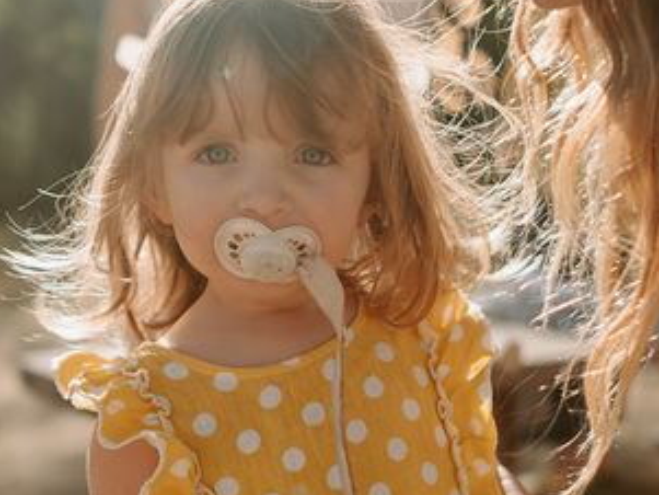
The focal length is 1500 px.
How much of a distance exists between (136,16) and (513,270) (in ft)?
7.84

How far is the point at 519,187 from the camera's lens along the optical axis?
203 cm

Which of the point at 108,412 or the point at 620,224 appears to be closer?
the point at 108,412

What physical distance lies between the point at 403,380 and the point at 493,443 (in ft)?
0.43

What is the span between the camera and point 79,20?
14.3 meters

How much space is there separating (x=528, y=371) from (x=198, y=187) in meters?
1.90

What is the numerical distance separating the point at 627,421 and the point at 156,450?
163 inches

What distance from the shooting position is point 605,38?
5.01 feet

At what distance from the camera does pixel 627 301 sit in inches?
65.4

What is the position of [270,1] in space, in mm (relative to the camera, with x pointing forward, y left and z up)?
(1544, 61, 251)

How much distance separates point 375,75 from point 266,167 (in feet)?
0.55

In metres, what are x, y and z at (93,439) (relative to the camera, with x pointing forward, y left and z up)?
(1.50, 0.24, -0.19)

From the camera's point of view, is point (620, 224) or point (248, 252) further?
point (620, 224)

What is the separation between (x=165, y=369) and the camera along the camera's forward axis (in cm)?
153

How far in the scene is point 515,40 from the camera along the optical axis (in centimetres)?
188

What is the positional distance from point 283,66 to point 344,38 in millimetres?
87

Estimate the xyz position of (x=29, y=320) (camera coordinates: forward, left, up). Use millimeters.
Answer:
(8320, 1677, -409)

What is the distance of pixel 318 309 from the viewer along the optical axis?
162 centimetres

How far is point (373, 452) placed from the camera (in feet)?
5.11

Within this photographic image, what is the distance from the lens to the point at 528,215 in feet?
5.86
